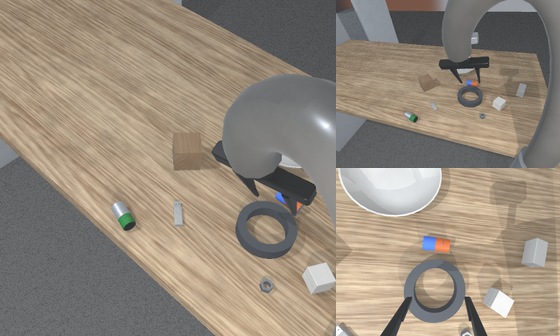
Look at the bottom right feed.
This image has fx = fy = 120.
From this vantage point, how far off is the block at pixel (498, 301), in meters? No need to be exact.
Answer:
Estimated at 0.22 m.
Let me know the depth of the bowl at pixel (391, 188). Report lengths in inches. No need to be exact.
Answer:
Maybe 10 in.
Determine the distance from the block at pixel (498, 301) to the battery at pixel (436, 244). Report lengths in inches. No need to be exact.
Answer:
I get 6 in.
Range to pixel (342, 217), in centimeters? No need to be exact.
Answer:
Somewhere near 22 cm.
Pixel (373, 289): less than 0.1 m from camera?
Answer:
no
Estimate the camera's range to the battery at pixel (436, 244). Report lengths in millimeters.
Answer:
220 mm or so.
